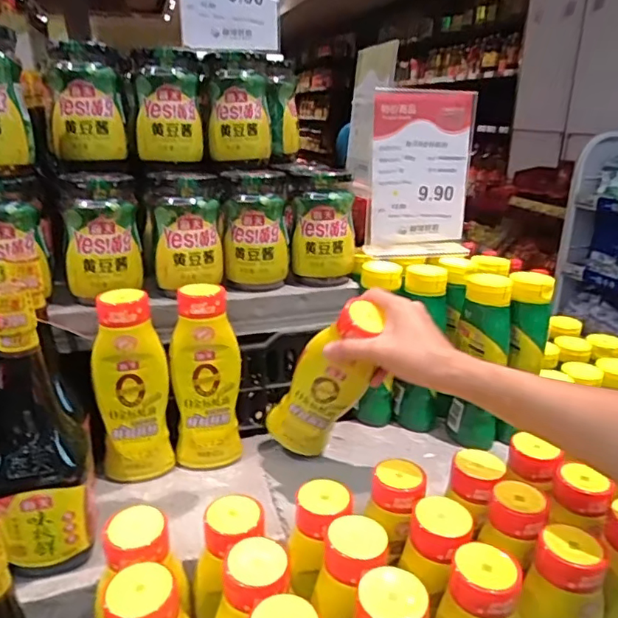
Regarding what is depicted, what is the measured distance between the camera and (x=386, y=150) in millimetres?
727

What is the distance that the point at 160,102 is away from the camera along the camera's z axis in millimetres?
664

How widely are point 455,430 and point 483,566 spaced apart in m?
0.301

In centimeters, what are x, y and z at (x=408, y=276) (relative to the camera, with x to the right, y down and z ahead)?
(13.0, -4.3, 70.3)

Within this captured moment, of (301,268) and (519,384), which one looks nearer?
(519,384)

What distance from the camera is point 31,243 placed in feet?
1.905

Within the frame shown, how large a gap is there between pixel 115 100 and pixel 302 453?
0.487 m

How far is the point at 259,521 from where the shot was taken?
1.554 ft

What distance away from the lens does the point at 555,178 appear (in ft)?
8.065

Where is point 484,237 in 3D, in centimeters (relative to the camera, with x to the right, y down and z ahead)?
(86.7, -35.4, 266.4)

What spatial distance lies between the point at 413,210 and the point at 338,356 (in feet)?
1.019

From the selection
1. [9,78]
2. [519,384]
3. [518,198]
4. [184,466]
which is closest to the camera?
[519,384]

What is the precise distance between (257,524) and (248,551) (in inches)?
1.36

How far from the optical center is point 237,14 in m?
0.773

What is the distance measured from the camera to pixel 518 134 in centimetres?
264.5

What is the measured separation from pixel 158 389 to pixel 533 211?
2.046 meters

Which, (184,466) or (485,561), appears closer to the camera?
(485,561)

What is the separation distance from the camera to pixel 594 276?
1.995 m

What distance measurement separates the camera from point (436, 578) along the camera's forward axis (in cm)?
46.4

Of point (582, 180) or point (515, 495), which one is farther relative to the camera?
point (582, 180)

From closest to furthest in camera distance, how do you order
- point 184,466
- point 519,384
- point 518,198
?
point 519,384, point 184,466, point 518,198

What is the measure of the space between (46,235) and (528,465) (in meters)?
0.623

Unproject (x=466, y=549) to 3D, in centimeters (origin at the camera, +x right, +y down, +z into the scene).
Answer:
(12.8, 19.6, 44.1)
